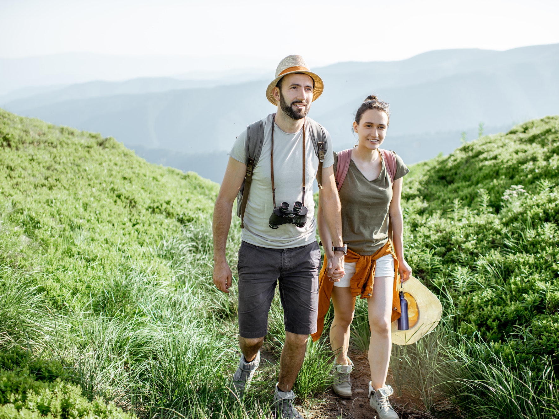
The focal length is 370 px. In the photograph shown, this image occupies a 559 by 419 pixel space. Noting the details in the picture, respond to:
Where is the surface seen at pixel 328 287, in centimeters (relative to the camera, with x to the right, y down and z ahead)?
(44, 69, 329)

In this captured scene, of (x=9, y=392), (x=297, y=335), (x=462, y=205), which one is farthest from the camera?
(x=462, y=205)

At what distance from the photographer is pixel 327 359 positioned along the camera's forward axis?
3.47 m

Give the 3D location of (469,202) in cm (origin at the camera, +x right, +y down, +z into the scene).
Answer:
(320, -12, 630)

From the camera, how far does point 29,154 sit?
26.5ft

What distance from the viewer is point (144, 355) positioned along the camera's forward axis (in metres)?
3.39

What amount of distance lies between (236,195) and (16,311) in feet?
7.12

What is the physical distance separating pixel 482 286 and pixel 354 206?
6.31 ft

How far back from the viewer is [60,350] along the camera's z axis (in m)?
2.92

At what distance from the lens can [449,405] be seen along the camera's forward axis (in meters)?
3.21

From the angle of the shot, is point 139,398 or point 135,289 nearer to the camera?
point 139,398

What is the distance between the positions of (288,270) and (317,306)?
0.41 m

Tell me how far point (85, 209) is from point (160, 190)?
7.39 feet

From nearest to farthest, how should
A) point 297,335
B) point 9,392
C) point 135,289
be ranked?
point 9,392 → point 297,335 → point 135,289

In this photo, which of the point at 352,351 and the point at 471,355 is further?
the point at 352,351

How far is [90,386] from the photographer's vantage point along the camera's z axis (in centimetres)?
263

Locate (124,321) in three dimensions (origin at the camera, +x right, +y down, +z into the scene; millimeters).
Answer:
(-1520, 1100, 3639)

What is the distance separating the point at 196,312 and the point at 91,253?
66.1 inches

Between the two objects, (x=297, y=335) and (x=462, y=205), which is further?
(x=462, y=205)

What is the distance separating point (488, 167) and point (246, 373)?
246 inches

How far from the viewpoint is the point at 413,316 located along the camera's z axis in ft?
11.7

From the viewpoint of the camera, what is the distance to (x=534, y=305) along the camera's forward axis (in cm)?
344

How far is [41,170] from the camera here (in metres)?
7.42
